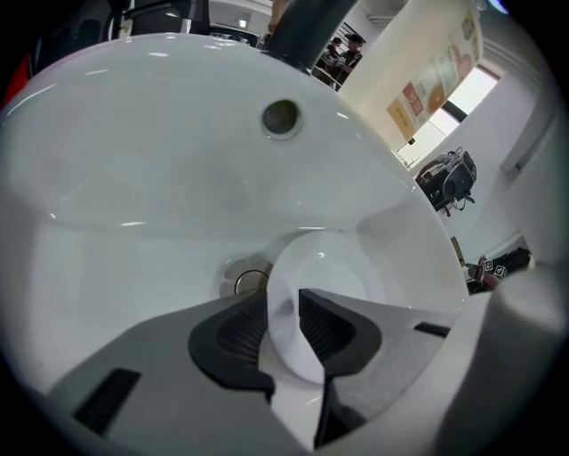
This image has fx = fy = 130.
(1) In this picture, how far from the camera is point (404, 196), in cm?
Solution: 16.2 cm
